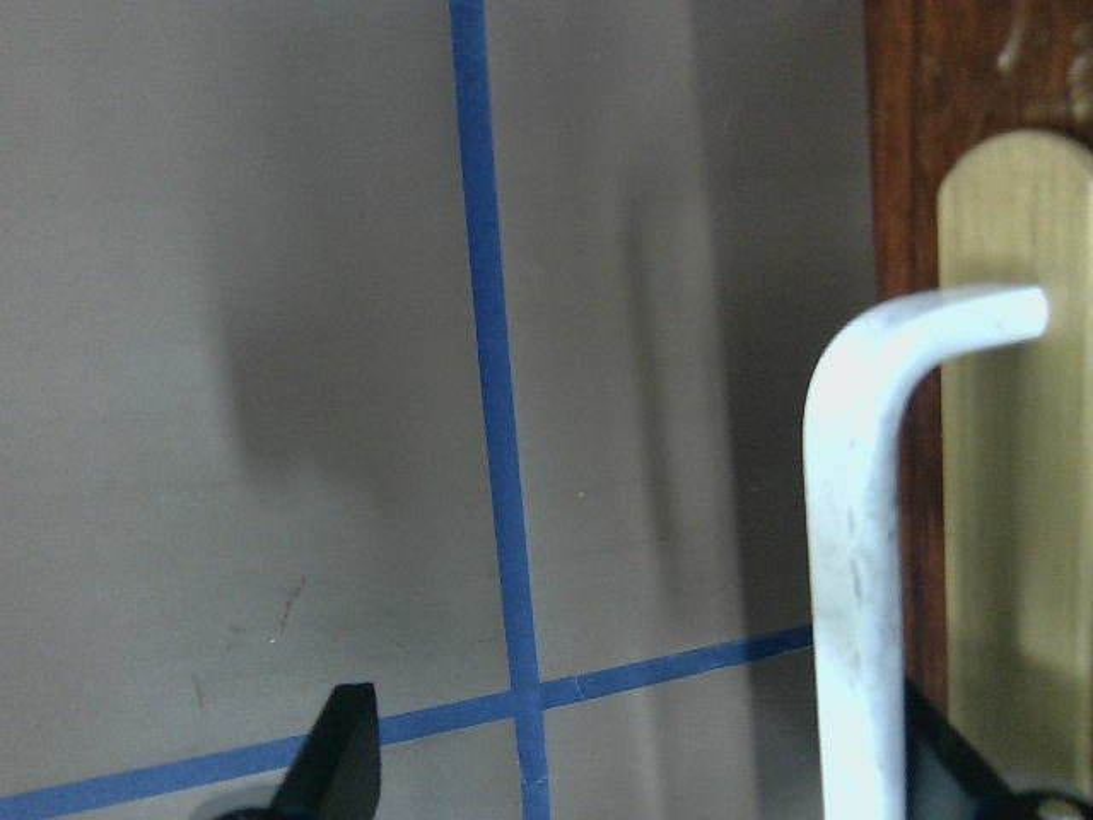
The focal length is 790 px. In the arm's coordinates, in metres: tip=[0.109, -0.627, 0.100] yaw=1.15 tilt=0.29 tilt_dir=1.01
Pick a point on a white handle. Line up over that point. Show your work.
White handle: at (871, 368)
Where the gripper would land: (499, 543)
Offset right in the picture: about 0.031 m
Offset up in the picture: about 0.069 m
Picture right, in the arm's axes = (cos(yaw), sin(yaw)) = (cos(1.15), sin(1.15)) = (0.408, 0.913)
Picture up, in the arm's axes = (-sin(yaw), cos(yaw)) = (-0.913, 0.408)
Move = offset right * picture right + offset up * picture up = 0.031 * (0.408, 0.913) + 0.069 * (-0.913, 0.408) = (-0.050, 0.056) m
New position = tip + move = (0.109, -0.627) + (-0.050, 0.056) = (0.059, -0.571) m
Length of the move = sqrt((-0.050)^2 + 0.056^2) = 0.075 m
Lined up before the move (within 0.02 m)? 0.075 >= 0.02, so no
